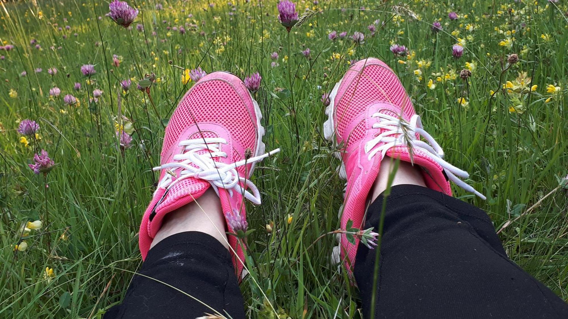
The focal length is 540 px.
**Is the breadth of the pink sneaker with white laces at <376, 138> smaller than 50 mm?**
No.

